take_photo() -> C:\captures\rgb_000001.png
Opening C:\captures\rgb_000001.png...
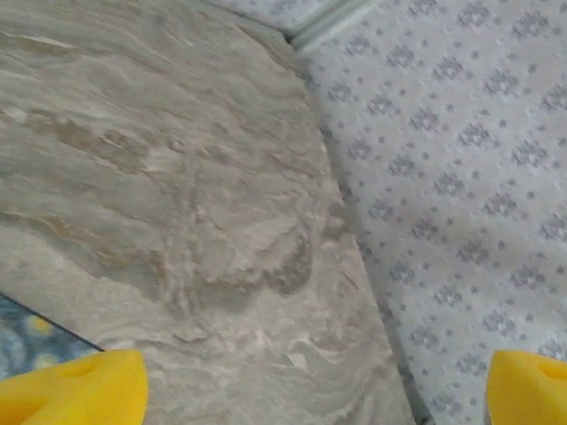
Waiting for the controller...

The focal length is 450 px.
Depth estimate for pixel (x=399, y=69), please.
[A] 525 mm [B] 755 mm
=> B
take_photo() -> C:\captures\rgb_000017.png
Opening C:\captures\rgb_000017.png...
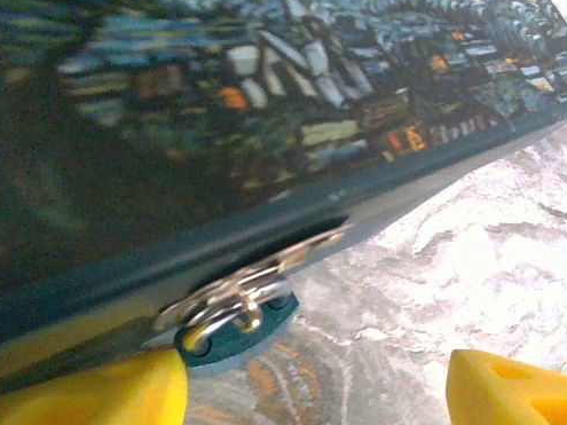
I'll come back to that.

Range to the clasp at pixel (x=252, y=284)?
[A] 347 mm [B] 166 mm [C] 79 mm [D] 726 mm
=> C
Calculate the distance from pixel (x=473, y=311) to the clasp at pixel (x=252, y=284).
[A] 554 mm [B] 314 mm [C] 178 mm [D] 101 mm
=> D
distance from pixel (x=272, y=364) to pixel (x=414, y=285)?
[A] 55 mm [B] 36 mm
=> A
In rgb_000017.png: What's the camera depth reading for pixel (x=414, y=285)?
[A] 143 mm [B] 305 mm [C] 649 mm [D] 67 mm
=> A
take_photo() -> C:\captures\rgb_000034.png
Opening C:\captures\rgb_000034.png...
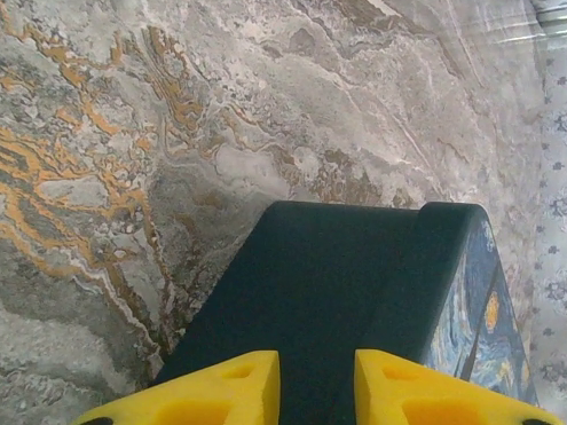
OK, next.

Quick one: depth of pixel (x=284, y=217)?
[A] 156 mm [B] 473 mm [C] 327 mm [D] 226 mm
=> A
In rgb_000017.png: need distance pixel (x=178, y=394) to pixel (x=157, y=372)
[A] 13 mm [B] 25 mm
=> A
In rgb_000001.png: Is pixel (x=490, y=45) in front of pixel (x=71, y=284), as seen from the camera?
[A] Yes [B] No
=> B
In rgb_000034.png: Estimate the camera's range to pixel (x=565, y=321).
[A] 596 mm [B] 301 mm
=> A
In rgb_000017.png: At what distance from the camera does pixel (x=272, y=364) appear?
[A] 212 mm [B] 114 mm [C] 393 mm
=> B
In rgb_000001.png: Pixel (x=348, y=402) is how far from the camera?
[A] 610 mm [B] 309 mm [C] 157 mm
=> A
